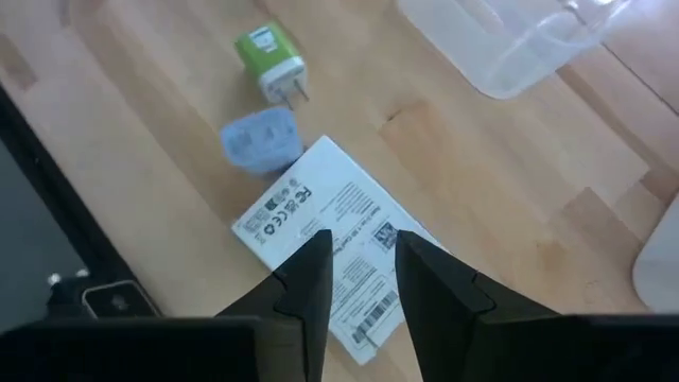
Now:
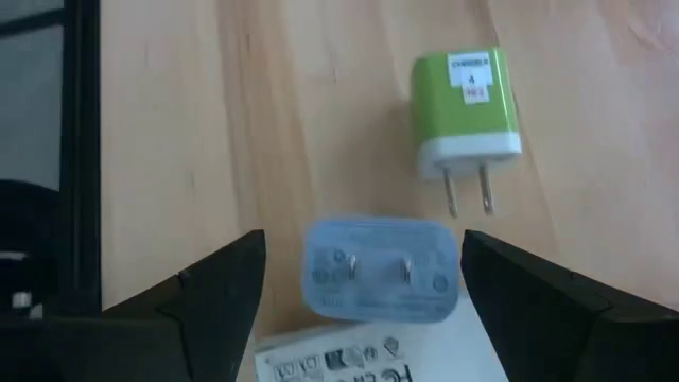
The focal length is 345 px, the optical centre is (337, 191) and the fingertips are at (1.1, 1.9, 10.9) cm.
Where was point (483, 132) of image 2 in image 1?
[280, 62]
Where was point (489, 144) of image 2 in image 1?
[287, 66]
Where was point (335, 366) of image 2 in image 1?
[272, 207]
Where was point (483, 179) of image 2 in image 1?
[298, 86]
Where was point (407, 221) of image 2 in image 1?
[261, 110]
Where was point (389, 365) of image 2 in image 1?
[296, 191]
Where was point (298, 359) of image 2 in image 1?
[253, 215]
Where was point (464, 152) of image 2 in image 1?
[277, 75]
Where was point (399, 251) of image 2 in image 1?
[264, 124]
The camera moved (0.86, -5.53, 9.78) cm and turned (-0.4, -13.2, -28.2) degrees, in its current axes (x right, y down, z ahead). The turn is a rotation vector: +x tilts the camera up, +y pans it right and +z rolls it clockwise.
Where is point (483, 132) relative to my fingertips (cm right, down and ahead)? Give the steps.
Match in image 1: (280, 62)
Lens distortion: small
With the camera's turn undone = (280, 62) rotated by (0.4, 13.2, 28.2) degrees = (426, 66)
Shift in y = 66 - 132 = -66 px
Pixels from centre = 66 - 191 = -125 px
Depth = (focal length × move down - pixels from centre × move ahead) / shift = (345 × (-5.53) - (-125) × 9.78) / (-66) = (-1907.85 - (-1222.5)) / (-66) = -685.35 / (-66) = 10.4 cm
Right of the camera = (x - centre x) × depth / focal length = (483 - 337) × 10.4 / 345 = 4.4 cm
Down from the camera = (y - centre y) × depth / focal length = (132 - 191) × 10.4 / 345 = -1.8 cm
From the fingertips = (right, down, depth) - fingertips = (4.4, -1.8, 10.4) - (1.1, 1.9, 10.9) = (3.3, -3.7, -0.5) cm
Between the fingers? no
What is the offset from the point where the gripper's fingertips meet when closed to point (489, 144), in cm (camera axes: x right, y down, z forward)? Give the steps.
Match in image 1: (287, 66)
Lens distortion: small
With the camera's turn undone = (287, 66) rotated by (0.4, 13.2, 28.2) degrees = (430, 72)
Shift in y = 72 - 144 = -72 px
Pixels from centre = 72 - 191 = -119 px
Depth = (focal length × move down - pixels from centre × move ahead) / shift = (345 × (-5.53) - (-119) × 9.78) / (-72) = (-1907.85 - (-1163.82)) / (-72) = -744.03 / (-72) = 10.3 cm
Right of the camera = (x - centre x) × depth / focal length = (489 - 337) × 10.3 / 345 = 4.5 cm
Down from the camera = (y - centre y) × depth / focal length = (144 - 191) × 10.3 / 345 = -1.4 cm
From the fingertips = (right, down, depth) - fingertips = (4.5, -1.4, 10.3) - (1.1, 1.9, 10.9) = (3.4, -3.3, -0.6) cm
Between the fingers? no
